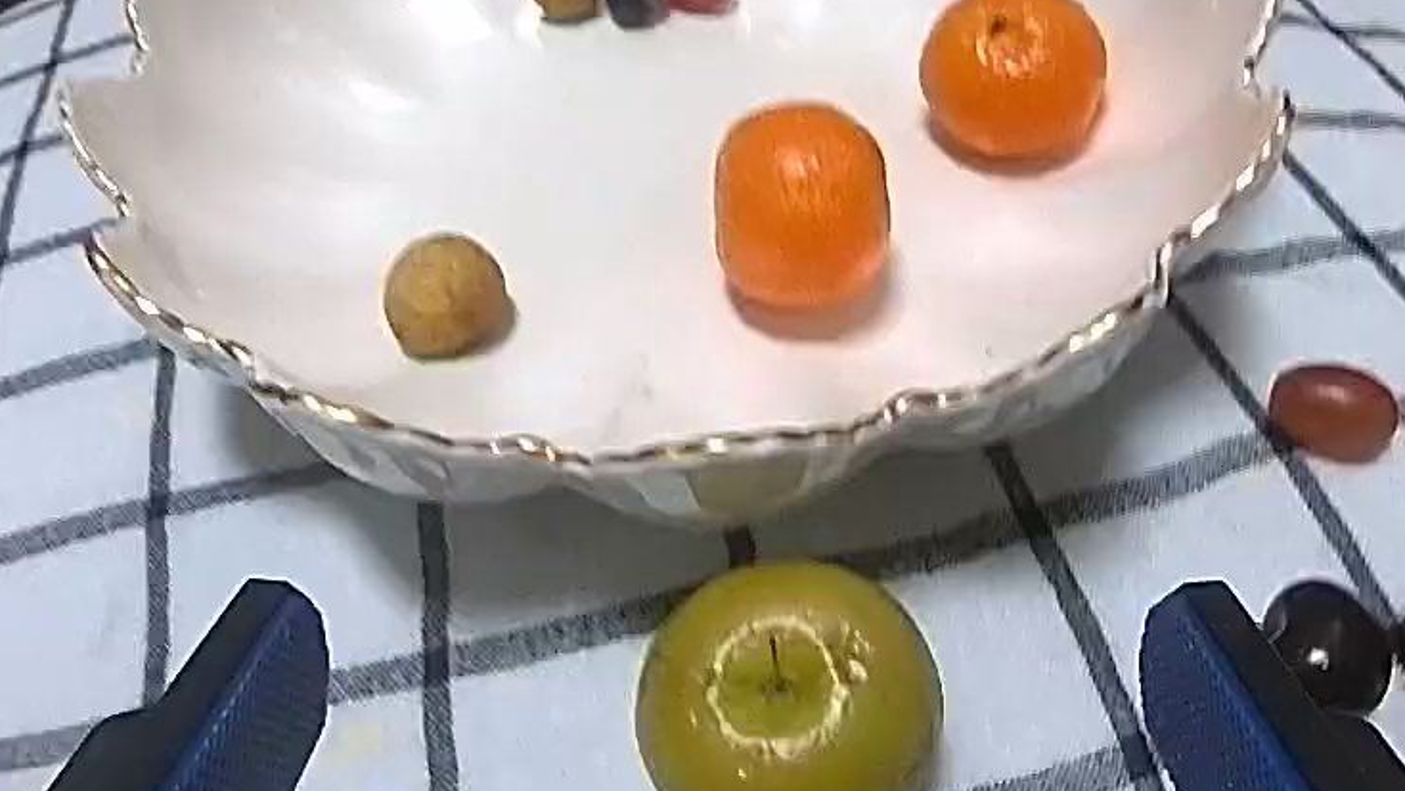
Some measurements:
How far off is the brown round fruit at (443, 293) from the white scalloped bowl at (347, 77), in mm? Digits only.
106

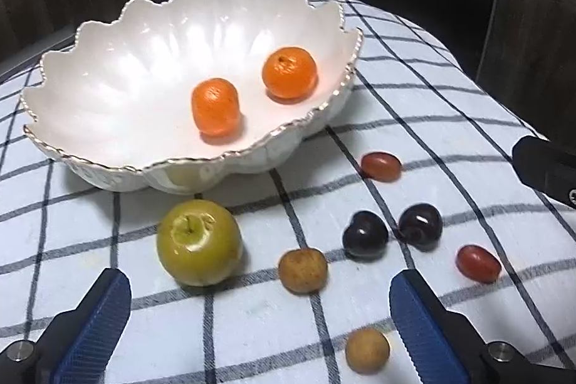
How far off is the dark fruit at (365, 237) from the yellow-green fruit at (198, 240), in mm? Digits only.
92

